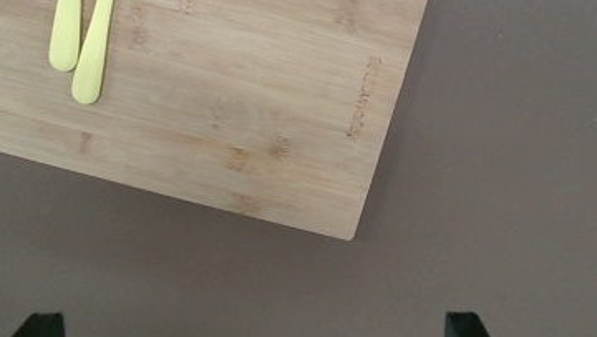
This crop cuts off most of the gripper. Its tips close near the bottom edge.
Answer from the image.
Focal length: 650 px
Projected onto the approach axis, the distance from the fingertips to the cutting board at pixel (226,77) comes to 34.6 cm.
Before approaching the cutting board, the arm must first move 4.6 cm left and 3.7 cm up.
